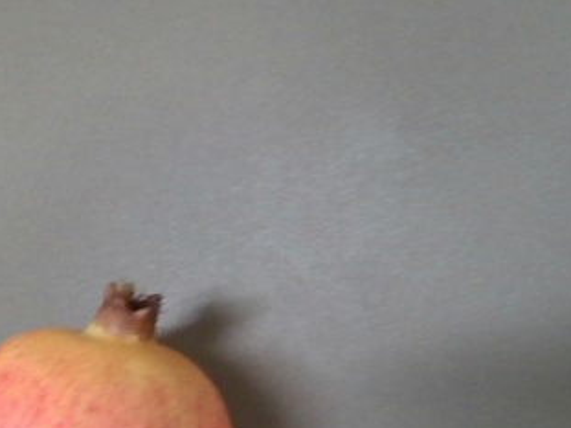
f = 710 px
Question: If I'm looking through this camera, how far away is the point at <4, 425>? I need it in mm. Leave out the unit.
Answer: 147

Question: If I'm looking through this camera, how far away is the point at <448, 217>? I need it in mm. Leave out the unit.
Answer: 198

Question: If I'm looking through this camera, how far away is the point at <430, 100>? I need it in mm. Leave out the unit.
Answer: 203

